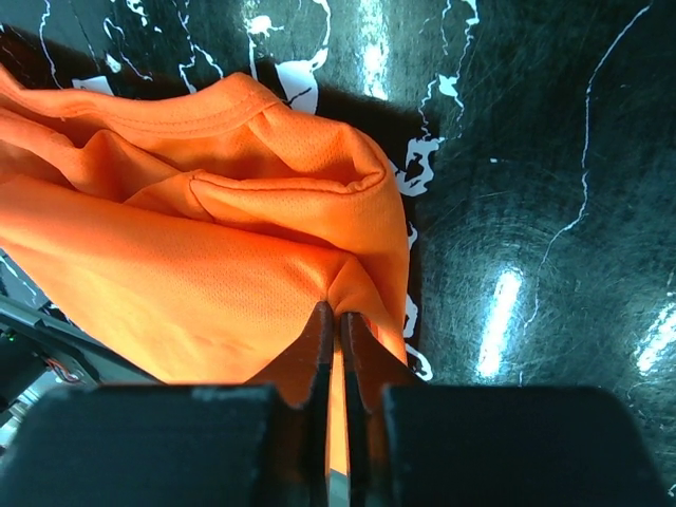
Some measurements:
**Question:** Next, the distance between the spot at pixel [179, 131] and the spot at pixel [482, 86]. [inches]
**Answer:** 3.9

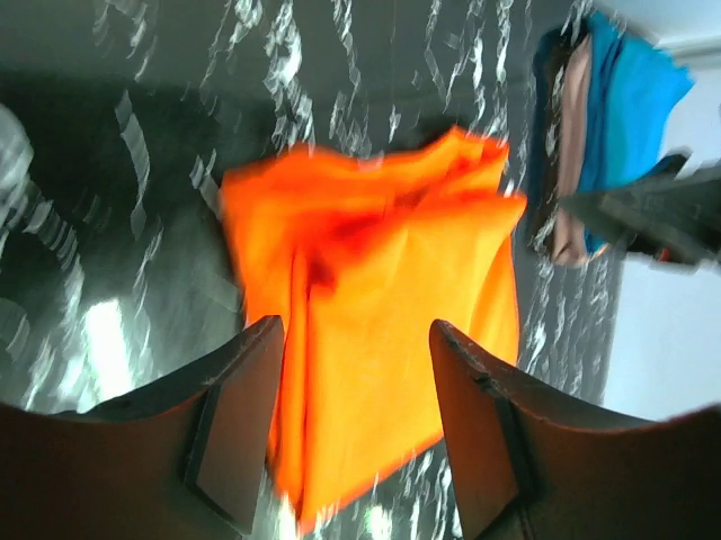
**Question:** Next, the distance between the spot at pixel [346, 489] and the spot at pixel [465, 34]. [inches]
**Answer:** 12.4

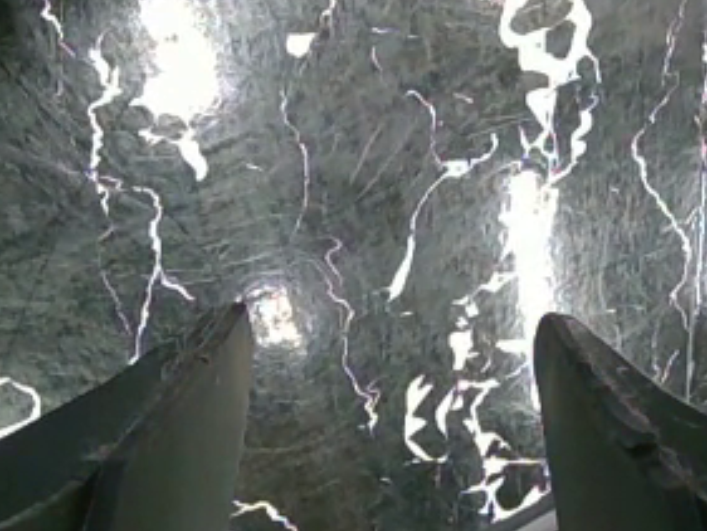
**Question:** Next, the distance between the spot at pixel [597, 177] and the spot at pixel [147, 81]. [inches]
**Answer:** 5.2

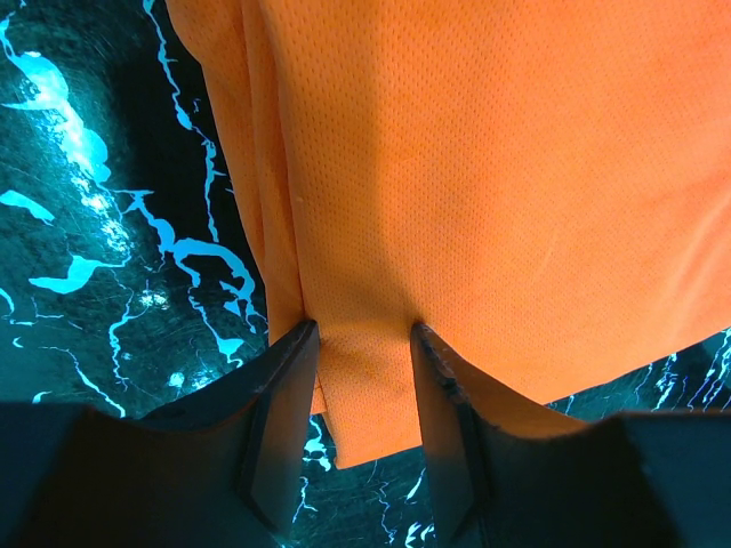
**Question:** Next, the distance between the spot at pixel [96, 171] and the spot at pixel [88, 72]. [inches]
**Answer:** 0.9

